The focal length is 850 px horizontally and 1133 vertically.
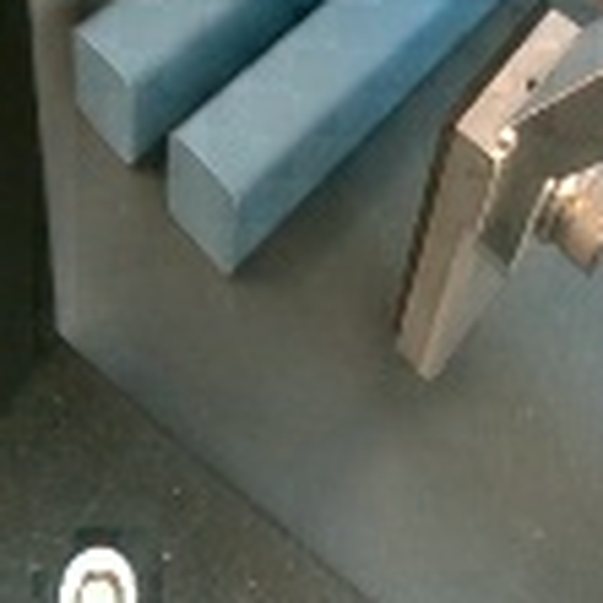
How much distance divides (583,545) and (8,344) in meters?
0.09

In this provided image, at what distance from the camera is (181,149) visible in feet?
0.44

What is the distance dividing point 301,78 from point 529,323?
0.162 feet

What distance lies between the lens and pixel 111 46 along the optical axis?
14.1cm

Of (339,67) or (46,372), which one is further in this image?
(339,67)

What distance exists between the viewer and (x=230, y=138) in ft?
0.45

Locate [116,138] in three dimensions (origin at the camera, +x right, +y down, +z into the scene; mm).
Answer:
(-33, -22, 149)

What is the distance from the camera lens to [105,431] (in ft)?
0.39

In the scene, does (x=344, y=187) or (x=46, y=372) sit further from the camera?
(x=344, y=187)

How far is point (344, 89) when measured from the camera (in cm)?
14.5

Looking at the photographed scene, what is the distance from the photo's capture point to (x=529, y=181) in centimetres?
11.2

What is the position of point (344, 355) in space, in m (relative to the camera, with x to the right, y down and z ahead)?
(0.007, 0.007, 0.140)

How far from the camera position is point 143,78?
140mm

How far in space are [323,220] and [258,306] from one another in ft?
0.06

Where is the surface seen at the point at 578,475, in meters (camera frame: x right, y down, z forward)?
(0.042, 0.020, 0.137)

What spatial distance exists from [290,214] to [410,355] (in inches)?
1.17

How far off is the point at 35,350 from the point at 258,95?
5.0 cm

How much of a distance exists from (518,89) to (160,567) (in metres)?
0.07

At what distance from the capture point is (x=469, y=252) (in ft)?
0.40

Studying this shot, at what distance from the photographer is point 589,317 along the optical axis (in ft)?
0.50
